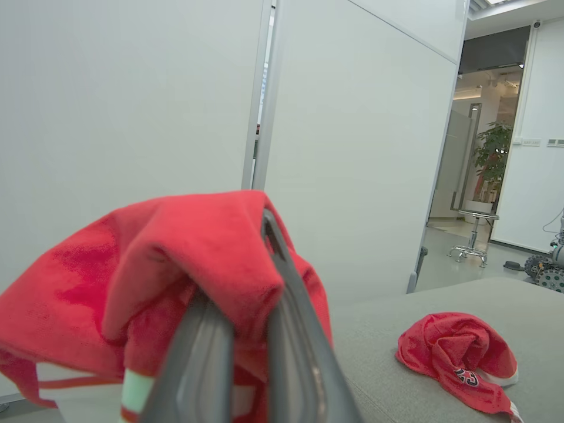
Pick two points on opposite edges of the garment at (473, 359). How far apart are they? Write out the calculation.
Actual size: about 12.0 cm
Opposite edges: (451, 393), (493, 329)
Apparent size = sqrt((493 - 451)^2 + (393 - 329)^2) = 77 px
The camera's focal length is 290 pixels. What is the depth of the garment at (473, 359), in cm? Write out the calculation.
Depth = focal length * actual size / apparent size = 290 * 12.0 / 77 = 45.2 cm
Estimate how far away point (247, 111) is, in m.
0.807
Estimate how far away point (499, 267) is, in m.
2.447
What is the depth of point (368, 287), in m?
1.242
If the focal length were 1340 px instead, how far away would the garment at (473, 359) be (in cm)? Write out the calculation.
Depth = focal length * actual size / apparent size = 1340 * 12.0 / 77 = 208.8 cm
